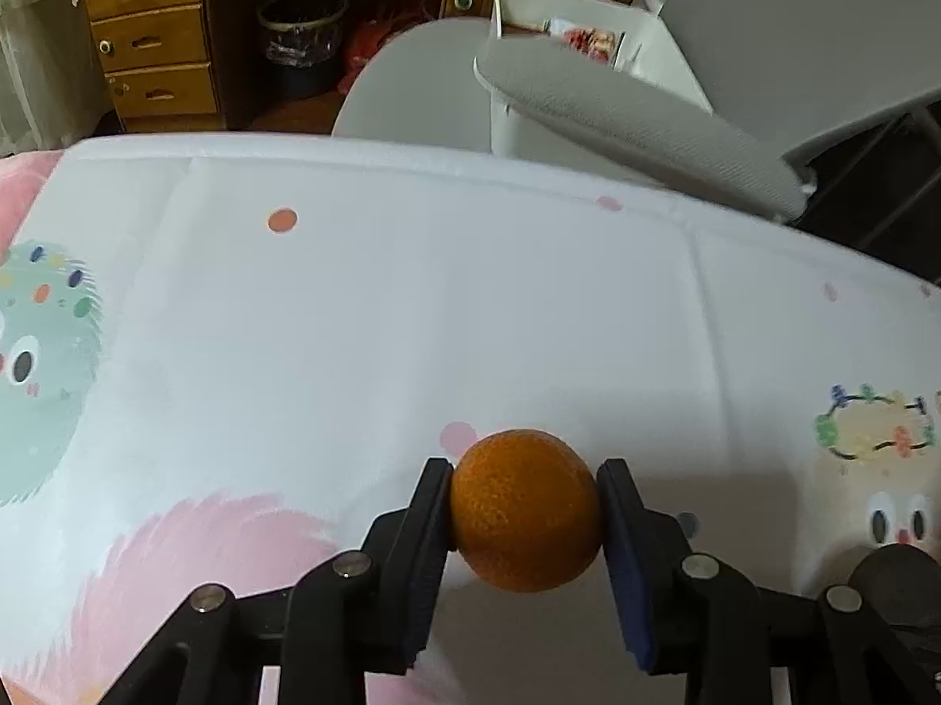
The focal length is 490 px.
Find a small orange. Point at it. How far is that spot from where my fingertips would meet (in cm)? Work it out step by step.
Where the fingertips would meet: pixel (517, 479), depth ≈ 13.1 cm
Small orange: pixel (523, 495), depth ≈ 9.8 cm
Ahead = object depth − fingertip depth = 9.8 − 13.1 = -3.3 cm
Right of the fingertips ≈ 0.1 cm
Down from the fingertips ≈ -0.5 cm
Straight-line distance = √(ahead² + right² + down²) = √((-3.3)² + 0.1² + (-0.5)²) = 3.3 cm
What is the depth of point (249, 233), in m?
0.173
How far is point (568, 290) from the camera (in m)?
0.199
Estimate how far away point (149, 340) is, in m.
0.144
